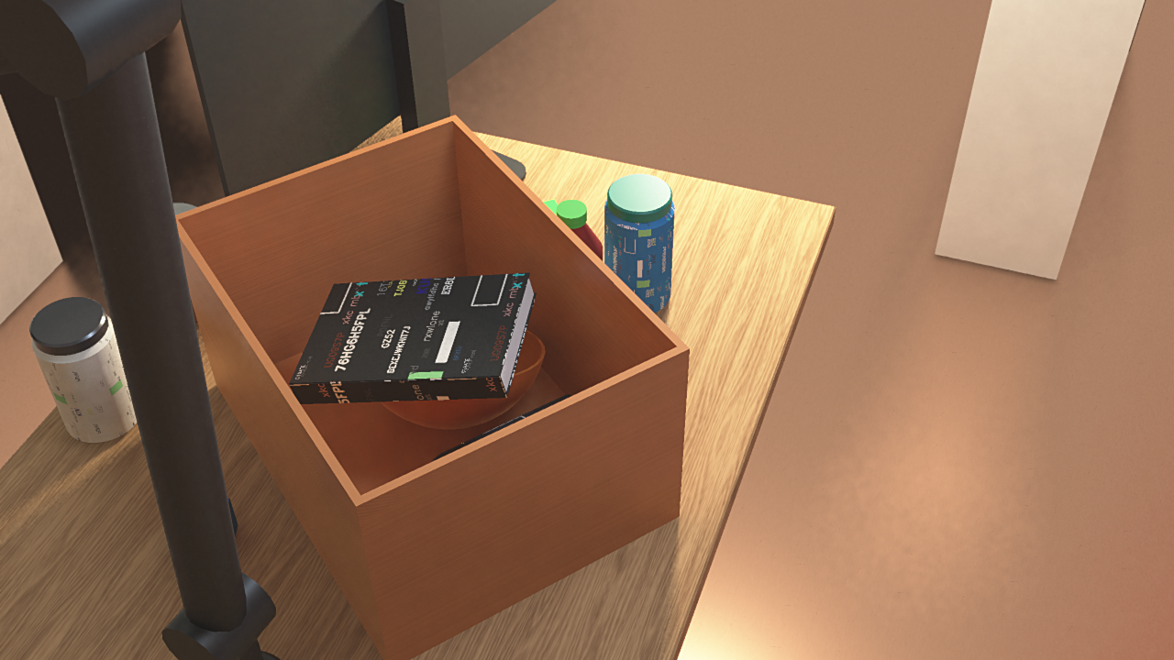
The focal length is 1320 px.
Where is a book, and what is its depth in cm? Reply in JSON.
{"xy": [415, 340], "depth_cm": 118.0}
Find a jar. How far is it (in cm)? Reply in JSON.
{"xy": [641, 236], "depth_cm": 134.1}
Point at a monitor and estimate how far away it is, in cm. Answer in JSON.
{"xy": [330, 73], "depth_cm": 134.8}
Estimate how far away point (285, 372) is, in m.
1.364
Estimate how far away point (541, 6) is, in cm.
163.1
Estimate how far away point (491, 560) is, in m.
1.097
